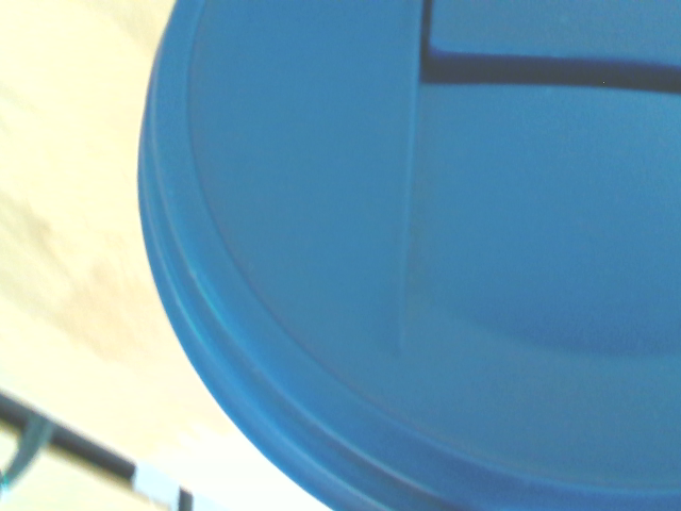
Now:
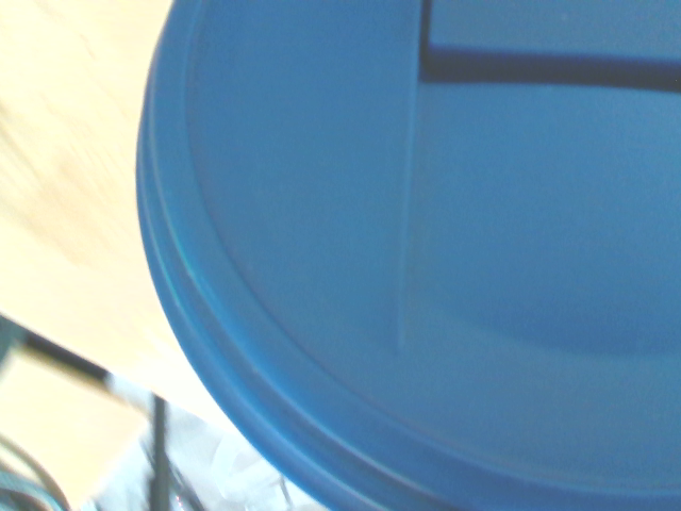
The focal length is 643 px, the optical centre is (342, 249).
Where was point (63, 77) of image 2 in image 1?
[100, 180]
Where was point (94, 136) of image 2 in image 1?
[127, 232]
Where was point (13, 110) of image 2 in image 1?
[55, 210]
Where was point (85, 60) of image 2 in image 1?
[121, 164]
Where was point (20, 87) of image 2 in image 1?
[62, 190]
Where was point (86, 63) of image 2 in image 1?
[121, 167]
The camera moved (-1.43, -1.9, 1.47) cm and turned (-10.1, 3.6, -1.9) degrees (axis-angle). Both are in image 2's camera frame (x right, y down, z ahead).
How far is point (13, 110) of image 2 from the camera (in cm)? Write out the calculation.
Same point in image 1: (55, 210)
Lens distortion: small
With the camera's turn undone = (55, 210) rotated by (10.1, -3.6, 1.9) degrees = (-1, 80)
Parallax in y = 80 - 110 = -30 px
Pixels from centre = 80 - 249 = -169 px
Depth = (focal length × move down - pixels from centre × move ahead) / parallax = (643 × (-1.9) - (-169) × 1.47) / (-30) = (-1221.7 - (-248.43)) / (-30) = -973.27 / (-30) = 32.4 cm
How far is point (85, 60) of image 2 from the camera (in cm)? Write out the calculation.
Same point in image 1: (121, 164)
Lens distortion: small
With the camera's turn undone = (121, 164) rotated by (10.1, -3.6, 1.9) degrees = (69, 32)
Parallax in y = 32 - 60 = -28 px
Pixels from centre = 32 - 249 = -217 px
Depth = (focal length × move down - pixels from centre × move ahead) / parallax = (643 × (-1.9) - (-217) × 1.47) / (-28) = (-1221.7 - (-318.99)) / (-28) = -902.71 / (-28) = 32.2 cm
